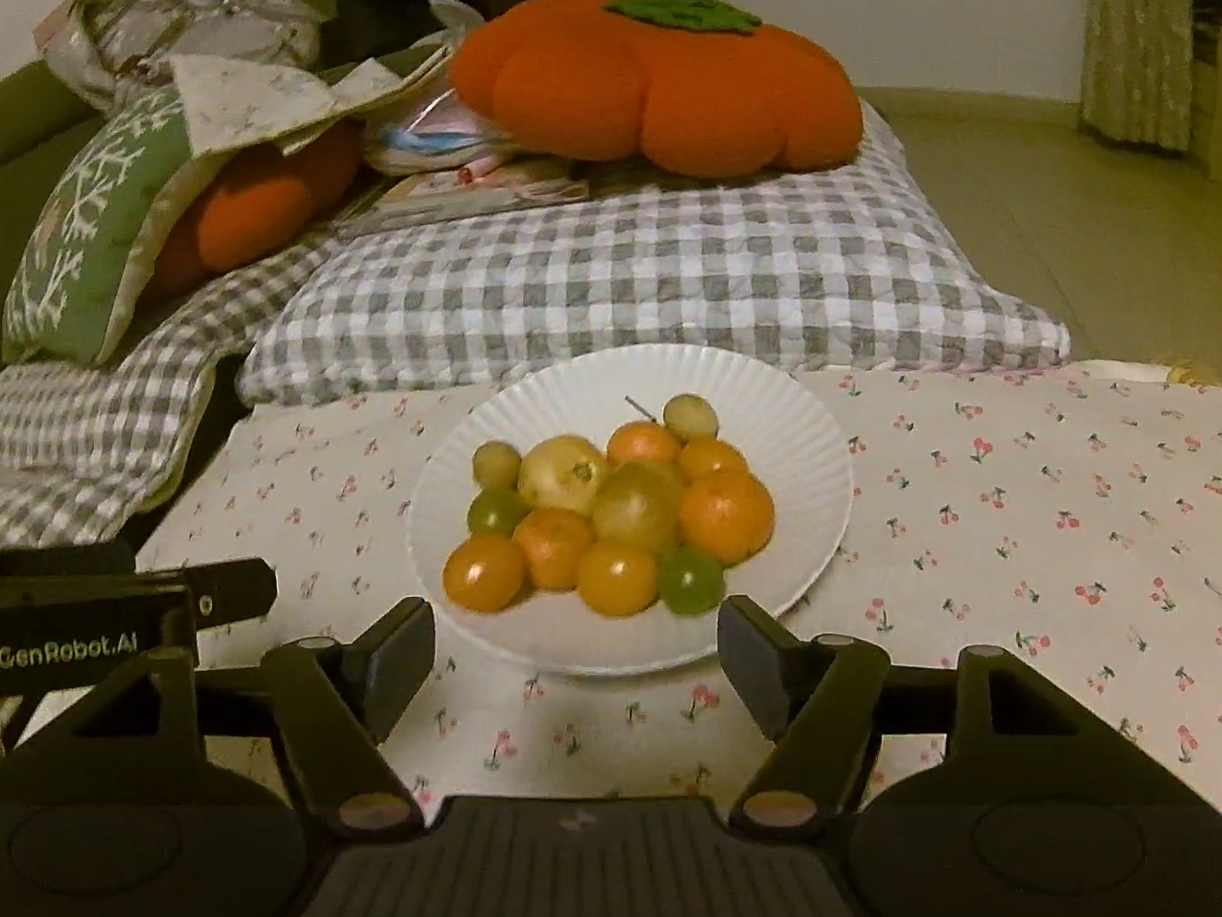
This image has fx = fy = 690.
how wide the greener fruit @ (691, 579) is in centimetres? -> 2.6 cm
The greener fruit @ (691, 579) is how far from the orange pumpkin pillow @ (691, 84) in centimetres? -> 37.4 cm
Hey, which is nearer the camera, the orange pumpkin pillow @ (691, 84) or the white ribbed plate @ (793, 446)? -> the white ribbed plate
